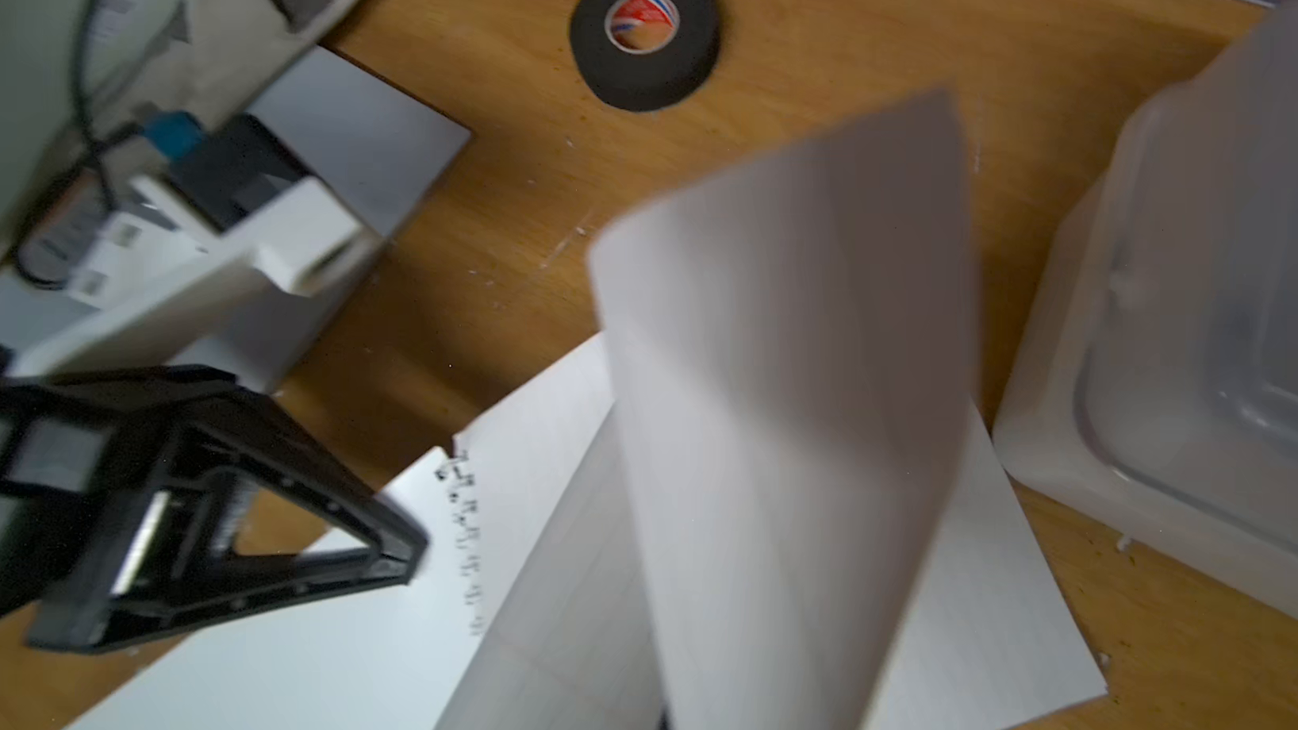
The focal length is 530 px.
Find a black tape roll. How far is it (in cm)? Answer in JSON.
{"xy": [647, 14], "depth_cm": 31.7}
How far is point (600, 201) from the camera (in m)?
0.29
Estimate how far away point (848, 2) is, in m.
0.33
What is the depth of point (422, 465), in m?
0.20
